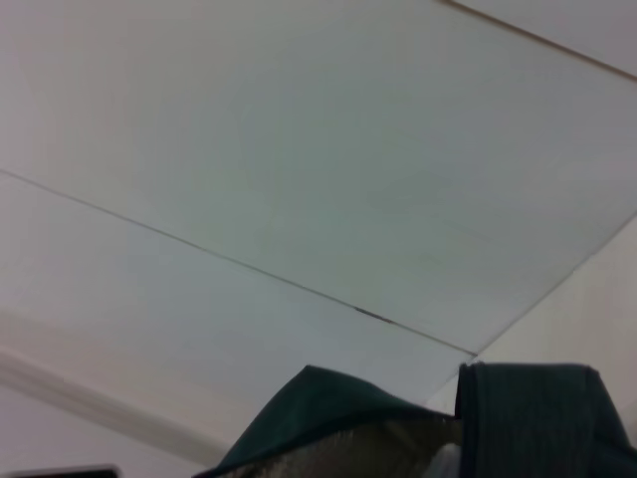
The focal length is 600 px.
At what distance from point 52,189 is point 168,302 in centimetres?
17.6

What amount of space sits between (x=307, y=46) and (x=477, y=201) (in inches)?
6.85

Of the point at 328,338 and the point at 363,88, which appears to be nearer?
the point at 363,88

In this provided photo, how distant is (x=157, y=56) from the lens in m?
0.437

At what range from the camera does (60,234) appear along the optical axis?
2.066 ft

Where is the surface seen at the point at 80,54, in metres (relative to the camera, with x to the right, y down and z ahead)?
(-0.181, -0.137, 0.449)

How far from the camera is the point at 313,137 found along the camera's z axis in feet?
1.510

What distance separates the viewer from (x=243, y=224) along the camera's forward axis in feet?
1.804

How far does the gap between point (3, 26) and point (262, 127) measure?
199 millimetres

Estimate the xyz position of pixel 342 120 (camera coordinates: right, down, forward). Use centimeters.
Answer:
(1.3, -8.8, 44.5)

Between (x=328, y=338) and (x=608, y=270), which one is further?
(x=328, y=338)

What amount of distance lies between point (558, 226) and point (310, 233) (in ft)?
0.673

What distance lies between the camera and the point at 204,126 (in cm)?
47.6

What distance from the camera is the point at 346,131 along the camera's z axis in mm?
451

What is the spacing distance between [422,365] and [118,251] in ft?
1.113

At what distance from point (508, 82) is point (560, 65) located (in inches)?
1.29

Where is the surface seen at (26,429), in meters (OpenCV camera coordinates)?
(-0.490, 0.310, 0.997)

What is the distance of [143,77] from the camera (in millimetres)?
453

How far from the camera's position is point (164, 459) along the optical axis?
1.004m

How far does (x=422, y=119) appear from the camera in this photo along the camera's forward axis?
430 millimetres
